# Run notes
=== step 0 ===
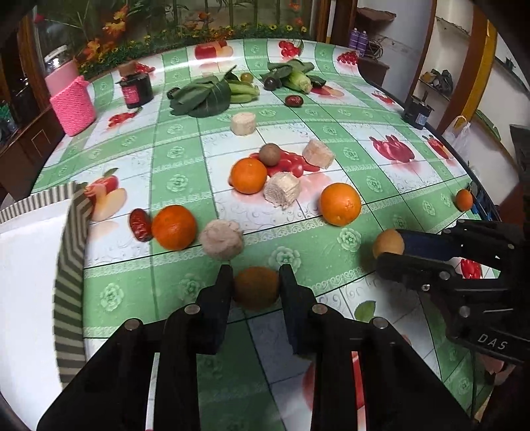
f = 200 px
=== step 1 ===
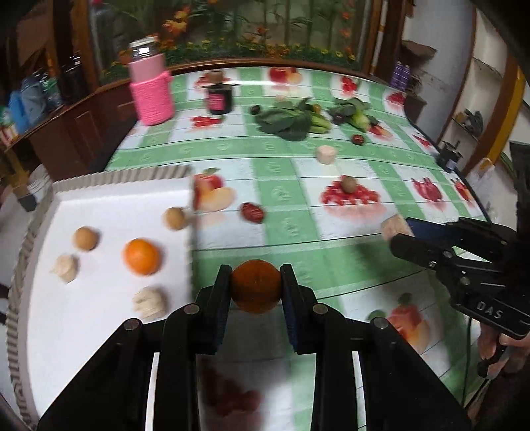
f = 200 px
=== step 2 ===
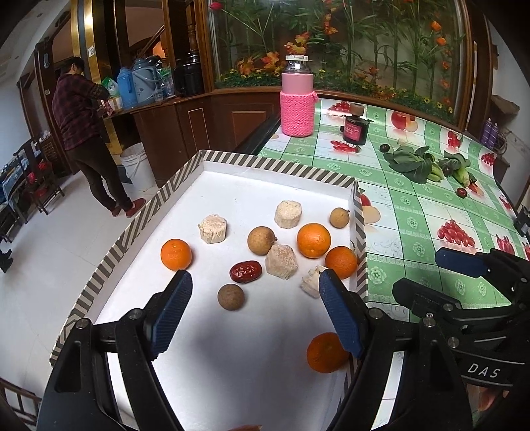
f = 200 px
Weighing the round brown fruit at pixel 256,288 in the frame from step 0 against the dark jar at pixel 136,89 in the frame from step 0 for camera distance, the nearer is the round brown fruit.
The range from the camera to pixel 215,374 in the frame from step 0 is 9.5 cm.
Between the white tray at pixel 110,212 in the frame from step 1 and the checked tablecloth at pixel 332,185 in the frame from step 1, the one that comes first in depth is the white tray.
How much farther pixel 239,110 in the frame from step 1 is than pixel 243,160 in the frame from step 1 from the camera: 11.1 cm.
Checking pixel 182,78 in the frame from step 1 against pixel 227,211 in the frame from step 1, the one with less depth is pixel 227,211 in the frame from step 1.
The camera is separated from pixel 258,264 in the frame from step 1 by 10.8 cm.
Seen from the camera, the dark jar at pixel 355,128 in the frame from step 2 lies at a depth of 37.3 cm.
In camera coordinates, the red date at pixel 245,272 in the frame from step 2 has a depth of 17.4 cm.
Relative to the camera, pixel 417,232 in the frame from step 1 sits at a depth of 13.3 cm.
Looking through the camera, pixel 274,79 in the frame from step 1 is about 44.1 cm away.
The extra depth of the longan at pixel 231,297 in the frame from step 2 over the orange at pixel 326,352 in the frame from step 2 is 4.3 cm.
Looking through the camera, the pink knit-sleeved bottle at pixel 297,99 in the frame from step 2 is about 36.2 cm away.
